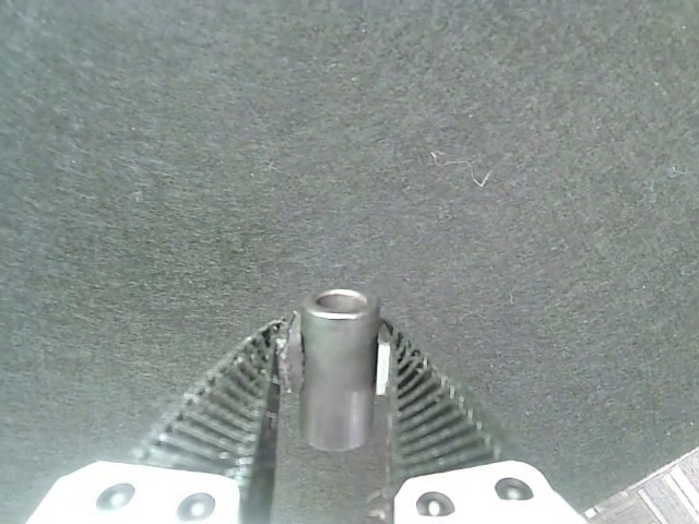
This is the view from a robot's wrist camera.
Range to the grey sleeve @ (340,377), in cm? about 12.3 cm
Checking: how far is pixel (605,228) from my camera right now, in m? about 0.185 m
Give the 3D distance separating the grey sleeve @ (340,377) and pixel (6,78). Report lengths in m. about 0.144 m
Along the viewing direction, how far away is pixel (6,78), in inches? about 6.2 in
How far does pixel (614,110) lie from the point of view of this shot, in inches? about 6.8 in
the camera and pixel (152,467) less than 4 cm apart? no
